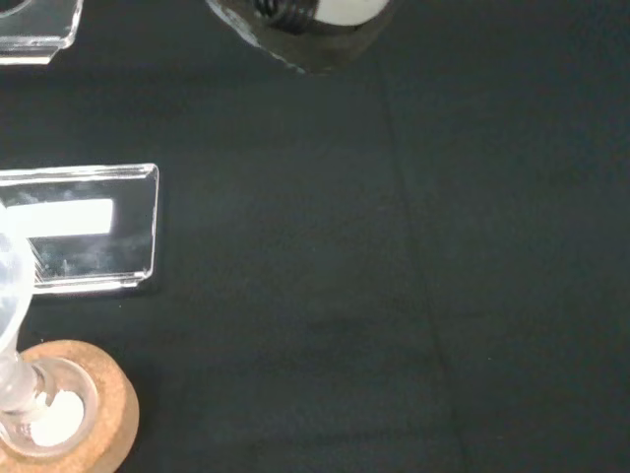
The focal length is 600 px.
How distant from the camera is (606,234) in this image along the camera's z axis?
16.84 inches

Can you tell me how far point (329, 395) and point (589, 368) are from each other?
0.16 m

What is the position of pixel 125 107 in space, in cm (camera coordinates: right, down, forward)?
(-15.4, -10.4, 48.6)

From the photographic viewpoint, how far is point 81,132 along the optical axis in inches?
18.53

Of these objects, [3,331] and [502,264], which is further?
[502,264]

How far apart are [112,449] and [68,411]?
0.100 ft

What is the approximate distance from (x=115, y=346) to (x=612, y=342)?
31.0 cm

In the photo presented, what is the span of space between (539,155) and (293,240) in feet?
0.67

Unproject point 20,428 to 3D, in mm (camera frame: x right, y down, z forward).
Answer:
(-147, 95, 301)

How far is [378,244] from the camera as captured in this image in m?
0.42

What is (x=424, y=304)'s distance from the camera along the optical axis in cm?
39.3

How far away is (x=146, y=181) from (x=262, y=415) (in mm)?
196

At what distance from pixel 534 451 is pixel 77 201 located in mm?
340

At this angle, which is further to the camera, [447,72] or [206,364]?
[447,72]

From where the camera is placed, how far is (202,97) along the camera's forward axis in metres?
0.49

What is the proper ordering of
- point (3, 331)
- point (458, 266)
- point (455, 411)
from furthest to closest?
point (458, 266) → point (455, 411) → point (3, 331)

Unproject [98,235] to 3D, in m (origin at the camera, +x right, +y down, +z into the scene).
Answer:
(-0.151, -0.002, 0.418)

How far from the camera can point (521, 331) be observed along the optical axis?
384 mm

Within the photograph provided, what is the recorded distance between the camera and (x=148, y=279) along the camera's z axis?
1.313ft

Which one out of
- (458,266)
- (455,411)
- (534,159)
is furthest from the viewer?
(534,159)

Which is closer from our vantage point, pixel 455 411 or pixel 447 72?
pixel 455 411

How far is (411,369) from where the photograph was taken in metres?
0.37

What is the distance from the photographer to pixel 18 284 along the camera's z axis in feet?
0.73
